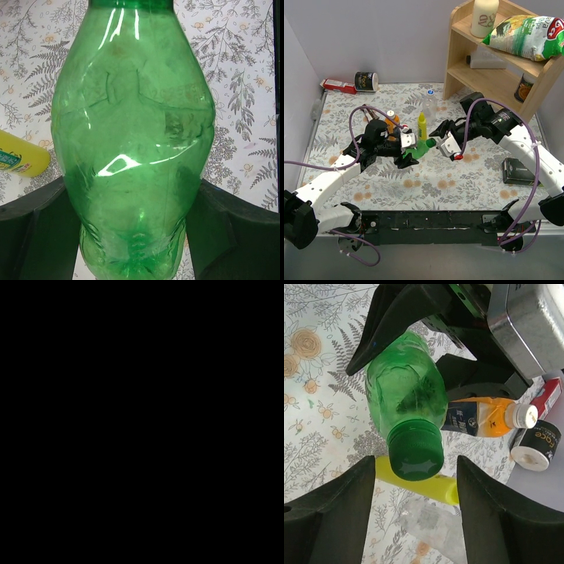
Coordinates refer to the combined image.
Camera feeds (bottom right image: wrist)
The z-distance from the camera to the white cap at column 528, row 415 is 12.8 inches.
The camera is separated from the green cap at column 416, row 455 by 5.4 inches.
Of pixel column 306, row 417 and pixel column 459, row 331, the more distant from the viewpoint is pixel column 306, row 417.
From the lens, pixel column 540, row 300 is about 3.9 inches away.
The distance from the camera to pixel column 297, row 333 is 13.6 inches.
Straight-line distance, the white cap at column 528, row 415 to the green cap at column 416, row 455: 9.1 inches.
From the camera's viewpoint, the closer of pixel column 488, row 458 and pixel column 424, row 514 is pixel column 424, row 514.
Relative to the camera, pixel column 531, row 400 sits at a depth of 30.9 inches.
